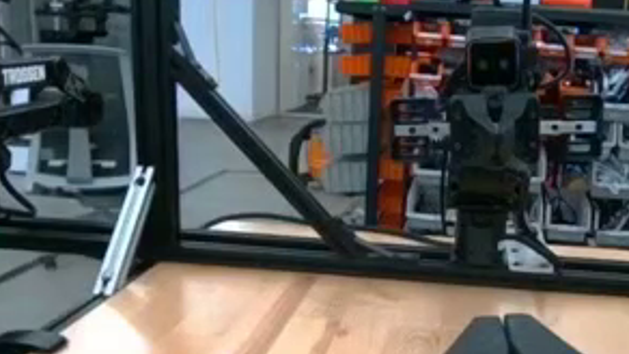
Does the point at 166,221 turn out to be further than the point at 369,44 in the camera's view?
No

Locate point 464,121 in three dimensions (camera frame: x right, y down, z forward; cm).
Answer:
(12.5, -4.5, 57.1)

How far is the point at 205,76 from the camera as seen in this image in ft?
2.423

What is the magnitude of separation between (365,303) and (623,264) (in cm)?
30.6

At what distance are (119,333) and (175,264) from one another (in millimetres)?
180

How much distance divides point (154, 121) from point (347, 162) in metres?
1.993

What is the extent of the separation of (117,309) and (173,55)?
25.5cm

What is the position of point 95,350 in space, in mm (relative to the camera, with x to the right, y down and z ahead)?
(-167, 136, 569)

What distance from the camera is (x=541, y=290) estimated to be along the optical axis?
0.713m

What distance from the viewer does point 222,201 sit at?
3.625 meters

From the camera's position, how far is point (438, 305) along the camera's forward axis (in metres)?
0.669

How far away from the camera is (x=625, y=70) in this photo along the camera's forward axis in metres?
1.965

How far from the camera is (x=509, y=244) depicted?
0.769 m

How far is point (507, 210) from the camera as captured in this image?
734 millimetres

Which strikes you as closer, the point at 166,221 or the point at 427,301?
the point at 427,301

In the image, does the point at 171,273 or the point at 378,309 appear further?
the point at 171,273

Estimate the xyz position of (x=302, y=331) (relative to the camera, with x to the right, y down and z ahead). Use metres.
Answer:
(-0.008, 0.135, 0.610)

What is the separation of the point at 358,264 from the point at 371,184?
5.926ft

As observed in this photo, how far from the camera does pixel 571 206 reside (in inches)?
83.01

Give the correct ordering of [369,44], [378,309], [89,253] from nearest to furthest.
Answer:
1. [378,309]
2. [89,253]
3. [369,44]

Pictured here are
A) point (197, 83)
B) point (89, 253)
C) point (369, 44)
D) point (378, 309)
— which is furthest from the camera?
point (369, 44)

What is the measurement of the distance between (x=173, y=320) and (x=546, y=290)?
37.7 cm

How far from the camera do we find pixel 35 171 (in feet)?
9.685
